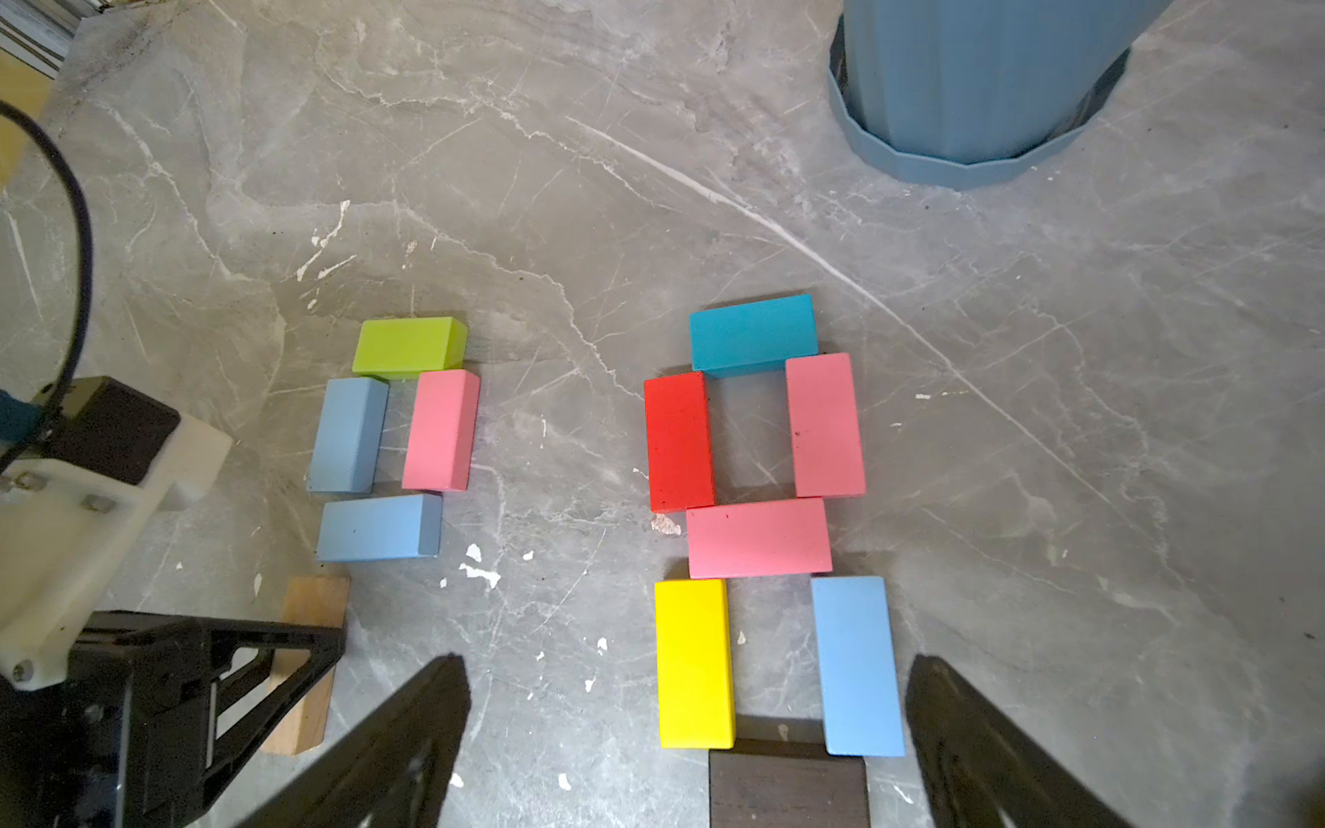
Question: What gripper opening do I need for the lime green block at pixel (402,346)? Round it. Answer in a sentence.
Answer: From the image, the width of the lime green block at pixel (402,346) is estimated at 3 cm.

